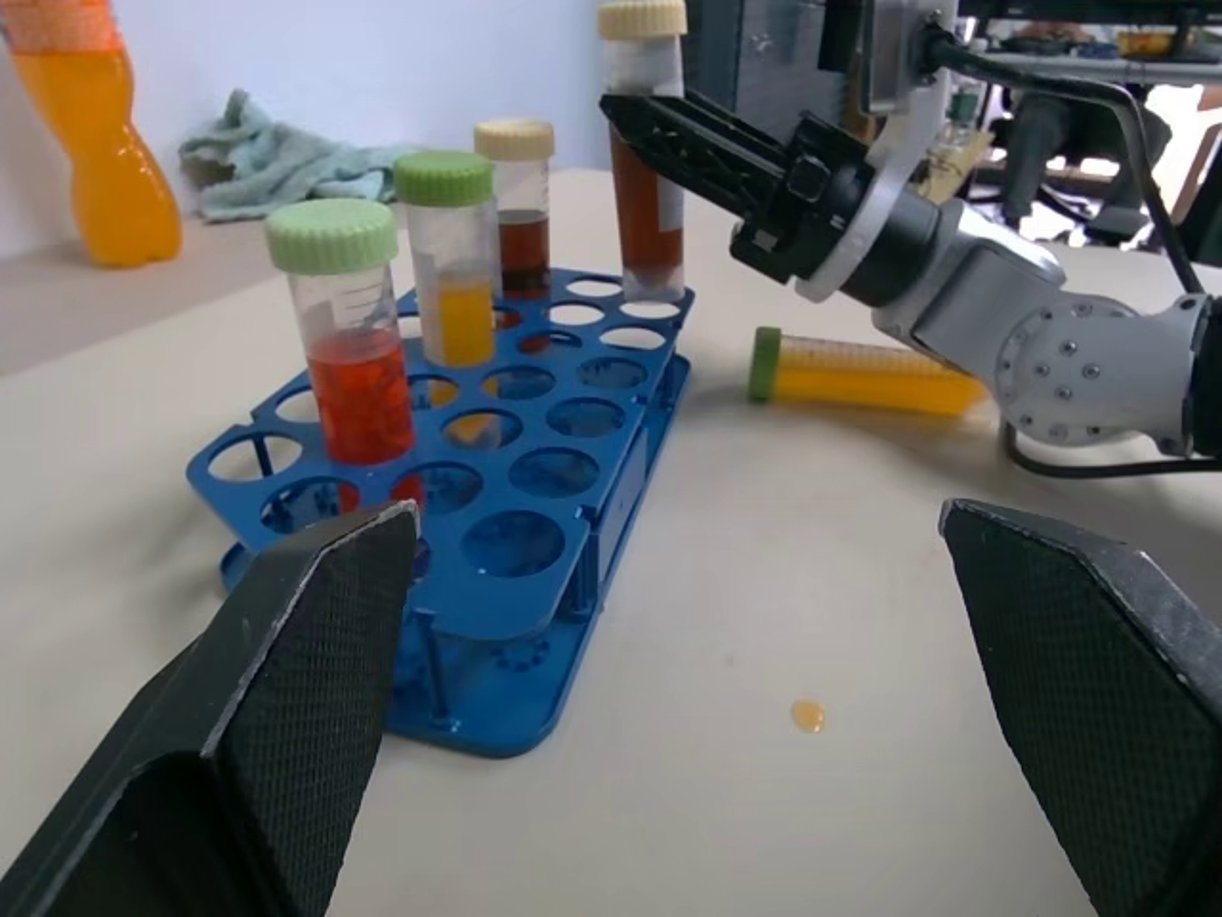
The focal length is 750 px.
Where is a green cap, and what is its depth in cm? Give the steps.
Pixel: (764, 365)
Opposite edges: (758, 401), (770, 327)
Span in pixels = √((770 − 758)² + (401 − 327)²) = 75 px
Actual span ≈ 3.6 cm
Depth = focal length × actual span / span in pixels = 750 × 3.6 / 75 = 36.0 cm
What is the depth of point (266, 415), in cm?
25.5
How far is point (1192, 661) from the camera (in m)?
0.061
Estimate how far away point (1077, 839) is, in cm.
7.3
